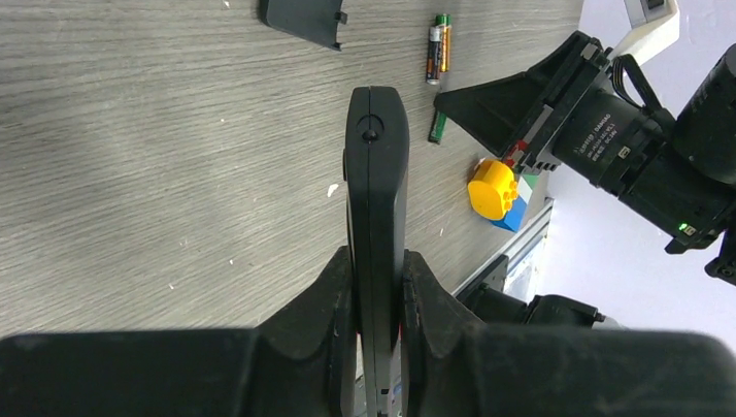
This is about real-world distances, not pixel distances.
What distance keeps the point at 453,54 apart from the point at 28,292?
326 millimetres

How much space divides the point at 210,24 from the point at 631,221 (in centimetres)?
71.3

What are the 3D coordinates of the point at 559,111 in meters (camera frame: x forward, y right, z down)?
(0.290, 0.128, -0.064)

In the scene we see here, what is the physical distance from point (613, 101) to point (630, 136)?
2.8 centimetres

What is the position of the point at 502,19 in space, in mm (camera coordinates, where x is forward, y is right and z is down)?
(426, 132, -185)

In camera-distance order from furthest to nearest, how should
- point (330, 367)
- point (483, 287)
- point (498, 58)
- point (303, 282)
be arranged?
point (483, 287)
point (498, 58)
point (303, 282)
point (330, 367)

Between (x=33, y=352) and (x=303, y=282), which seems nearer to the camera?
(x=33, y=352)

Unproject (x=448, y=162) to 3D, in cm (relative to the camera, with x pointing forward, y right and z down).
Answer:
(42.2, 7.7, -4.4)

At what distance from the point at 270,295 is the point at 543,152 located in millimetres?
208

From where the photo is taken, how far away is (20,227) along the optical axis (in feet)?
0.548

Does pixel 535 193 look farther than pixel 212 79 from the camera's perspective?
Yes

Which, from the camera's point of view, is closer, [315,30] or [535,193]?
[315,30]

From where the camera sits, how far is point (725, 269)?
0.253m

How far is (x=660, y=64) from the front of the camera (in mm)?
600

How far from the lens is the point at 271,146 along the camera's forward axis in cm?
24.8

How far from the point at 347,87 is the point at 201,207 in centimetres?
11.9

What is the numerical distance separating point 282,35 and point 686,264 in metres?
0.718

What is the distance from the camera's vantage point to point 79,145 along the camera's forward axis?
174mm

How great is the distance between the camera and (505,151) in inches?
12.51

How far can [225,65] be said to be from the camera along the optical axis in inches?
8.34

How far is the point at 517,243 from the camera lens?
0.677m

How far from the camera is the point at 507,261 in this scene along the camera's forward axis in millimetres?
636

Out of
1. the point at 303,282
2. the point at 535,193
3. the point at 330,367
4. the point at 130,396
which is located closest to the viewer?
the point at 130,396
